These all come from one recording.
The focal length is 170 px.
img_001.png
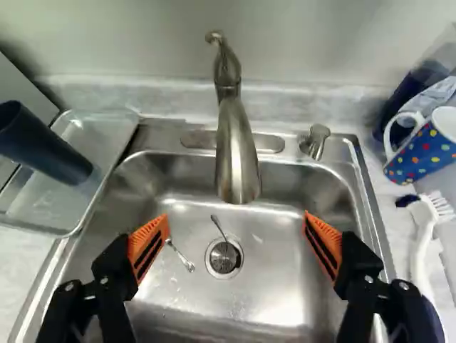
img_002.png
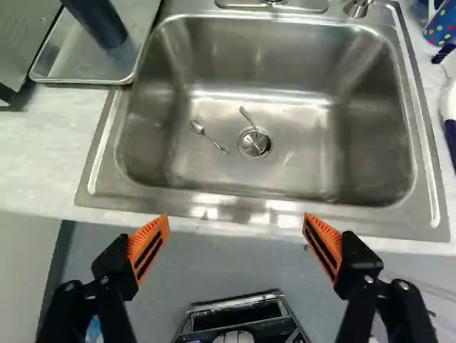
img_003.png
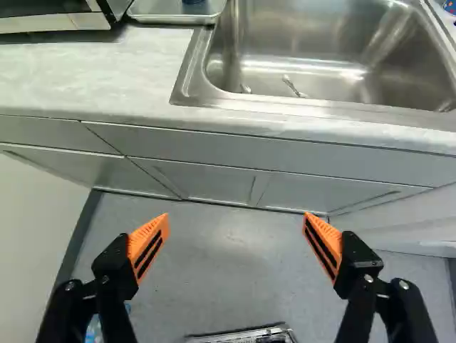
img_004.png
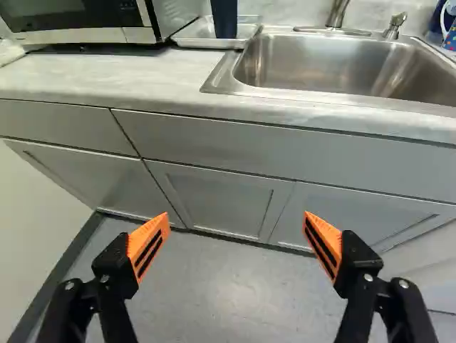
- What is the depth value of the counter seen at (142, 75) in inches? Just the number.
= 15.6
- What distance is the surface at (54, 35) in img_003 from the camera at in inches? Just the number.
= 16.4
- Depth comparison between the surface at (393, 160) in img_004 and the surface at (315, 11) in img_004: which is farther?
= surface at (315, 11) in img_004
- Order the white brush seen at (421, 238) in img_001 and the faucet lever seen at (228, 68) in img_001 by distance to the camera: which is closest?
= faucet lever
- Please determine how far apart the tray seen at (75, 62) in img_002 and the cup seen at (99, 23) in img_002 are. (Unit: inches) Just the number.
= 4.2
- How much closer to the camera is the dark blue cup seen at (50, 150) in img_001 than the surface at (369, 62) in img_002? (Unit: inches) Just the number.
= 3.3
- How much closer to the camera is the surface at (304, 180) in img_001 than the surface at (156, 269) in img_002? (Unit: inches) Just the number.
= 23.2
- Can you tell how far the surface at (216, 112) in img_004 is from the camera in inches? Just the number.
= 13.1
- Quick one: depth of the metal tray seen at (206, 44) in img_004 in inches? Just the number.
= 18.7
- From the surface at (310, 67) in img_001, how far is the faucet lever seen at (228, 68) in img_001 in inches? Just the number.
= 8.2
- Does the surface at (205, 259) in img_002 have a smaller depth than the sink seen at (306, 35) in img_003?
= nope
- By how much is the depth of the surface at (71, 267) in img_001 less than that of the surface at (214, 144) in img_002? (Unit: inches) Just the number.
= 8.7
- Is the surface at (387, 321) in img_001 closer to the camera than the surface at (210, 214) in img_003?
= yep
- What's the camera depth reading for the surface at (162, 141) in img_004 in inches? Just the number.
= 16.7
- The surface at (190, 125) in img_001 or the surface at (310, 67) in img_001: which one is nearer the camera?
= surface at (310, 67) in img_001
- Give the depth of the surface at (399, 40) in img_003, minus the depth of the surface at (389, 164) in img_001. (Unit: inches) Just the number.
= 4.6
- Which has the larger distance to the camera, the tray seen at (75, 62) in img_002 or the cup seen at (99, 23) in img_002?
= tray
